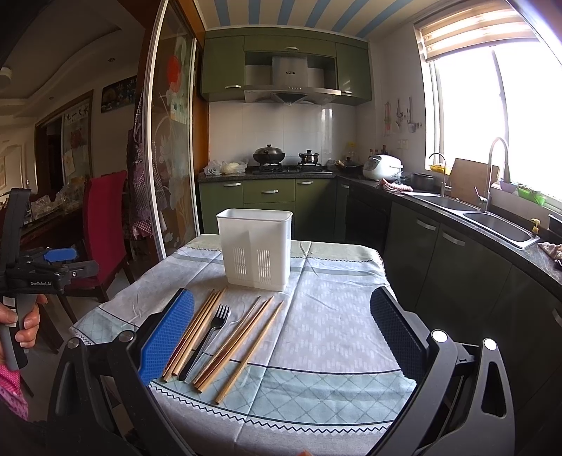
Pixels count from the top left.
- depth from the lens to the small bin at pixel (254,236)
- It's 40.1 centimeters away.
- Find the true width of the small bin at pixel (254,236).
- 14.0 centimeters, roughly.
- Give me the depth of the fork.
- I'd estimate 37.6 centimeters.
